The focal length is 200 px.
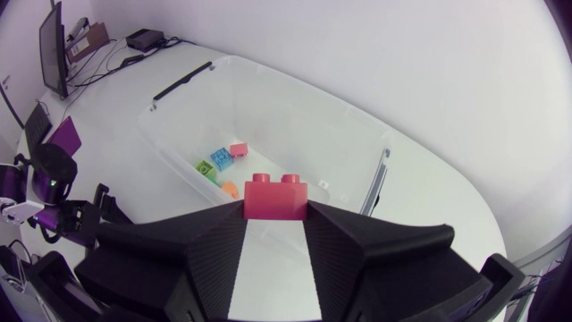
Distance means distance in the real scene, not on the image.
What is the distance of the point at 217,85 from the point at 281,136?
5.31 inches

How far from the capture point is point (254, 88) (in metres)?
0.31

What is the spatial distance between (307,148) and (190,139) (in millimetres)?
191

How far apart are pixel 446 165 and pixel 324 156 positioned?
418 millimetres

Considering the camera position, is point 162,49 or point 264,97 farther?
point 162,49

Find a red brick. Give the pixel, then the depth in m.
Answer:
(276, 195), 0.095 m

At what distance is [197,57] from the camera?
2.071ft

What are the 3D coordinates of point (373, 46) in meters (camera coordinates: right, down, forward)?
(0.220, -0.242, 0.389)

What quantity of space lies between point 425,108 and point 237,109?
0.45 metres

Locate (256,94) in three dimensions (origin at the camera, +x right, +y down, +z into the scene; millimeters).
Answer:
(-33, -89, 313)

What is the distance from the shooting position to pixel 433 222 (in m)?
0.33

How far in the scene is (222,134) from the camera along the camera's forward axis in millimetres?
379

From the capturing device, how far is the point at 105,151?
0.37 m

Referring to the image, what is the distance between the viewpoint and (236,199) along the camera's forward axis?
32.9cm

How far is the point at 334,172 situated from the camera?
31.8 cm

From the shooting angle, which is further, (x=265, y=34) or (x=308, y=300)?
(x=265, y=34)

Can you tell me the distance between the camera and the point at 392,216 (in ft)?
1.12

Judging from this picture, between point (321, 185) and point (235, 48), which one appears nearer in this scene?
point (321, 185)

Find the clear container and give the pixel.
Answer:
(295, 116)
